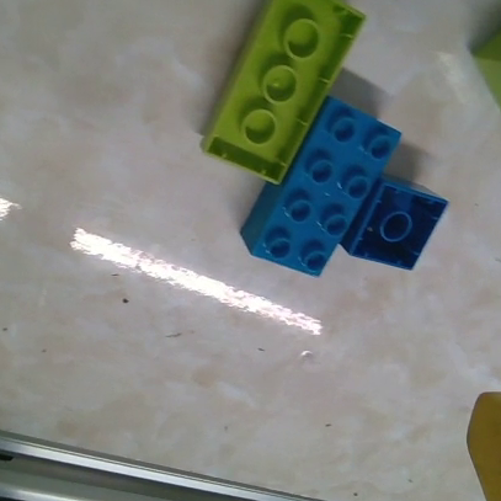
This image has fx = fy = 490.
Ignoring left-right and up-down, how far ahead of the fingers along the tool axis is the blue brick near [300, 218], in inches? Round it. Roughly 4 inches.
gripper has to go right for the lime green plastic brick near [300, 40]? yes
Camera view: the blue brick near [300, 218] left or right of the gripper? I'd say right.
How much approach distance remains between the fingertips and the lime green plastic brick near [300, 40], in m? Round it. 0.10 meters ahead.
